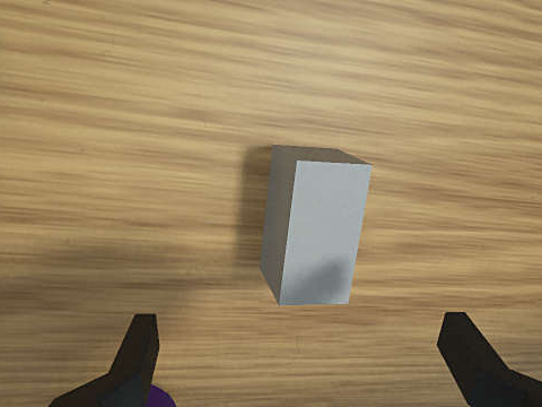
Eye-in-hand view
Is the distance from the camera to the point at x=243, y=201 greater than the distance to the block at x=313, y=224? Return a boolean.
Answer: true
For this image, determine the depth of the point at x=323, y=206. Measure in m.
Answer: 0.174 metres
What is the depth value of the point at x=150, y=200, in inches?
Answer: 7.6 inches
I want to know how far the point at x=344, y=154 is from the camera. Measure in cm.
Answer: 19.4 centimetres
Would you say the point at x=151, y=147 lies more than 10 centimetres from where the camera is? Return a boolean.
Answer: true
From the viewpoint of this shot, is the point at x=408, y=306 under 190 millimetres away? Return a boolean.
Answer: false
